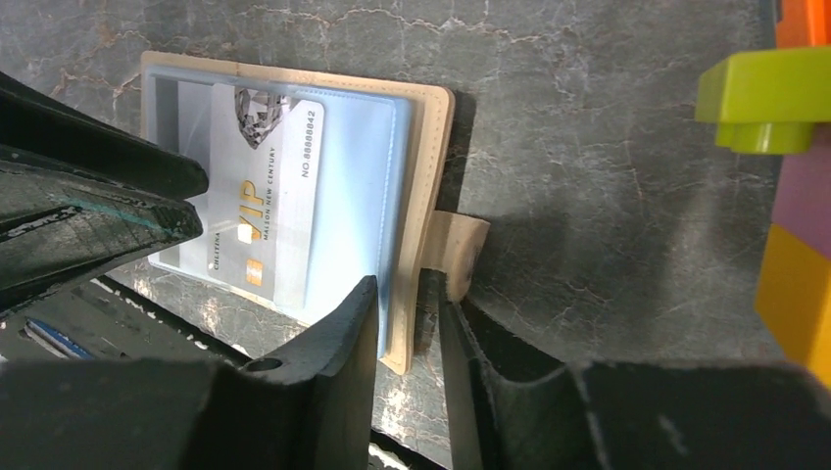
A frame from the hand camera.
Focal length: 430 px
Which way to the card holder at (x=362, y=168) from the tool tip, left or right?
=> Relative to my fingers, the card holder at (x=362, y=168) is on my left.
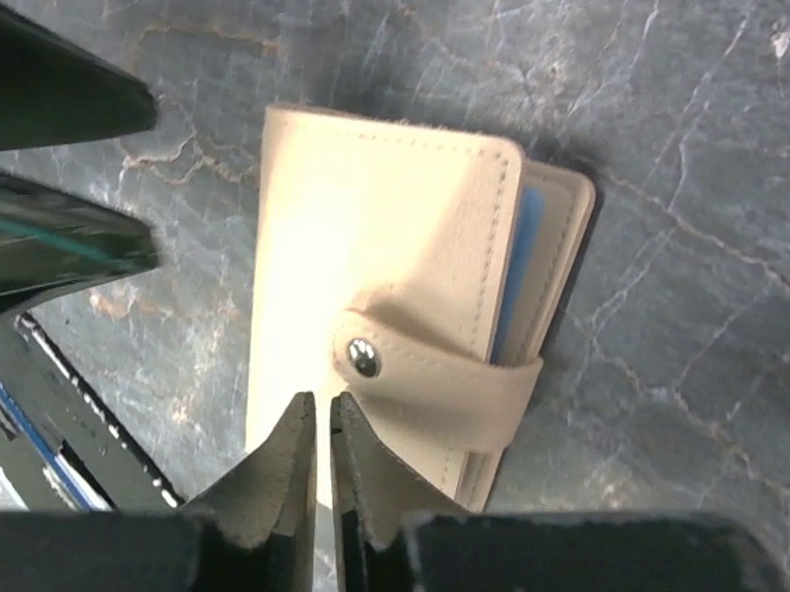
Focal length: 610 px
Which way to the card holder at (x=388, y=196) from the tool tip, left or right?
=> Relative to my fingers, the card holder at (x=388, y=196) is on my right.
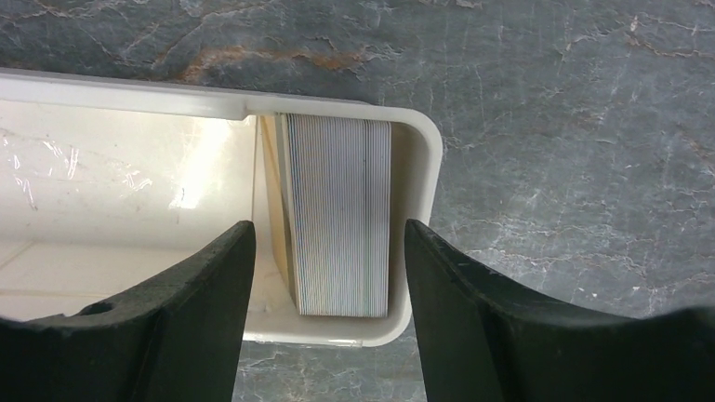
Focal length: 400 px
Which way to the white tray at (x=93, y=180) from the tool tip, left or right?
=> Relative to my fingers, the white tray at (x=93, y=180) is on my left.
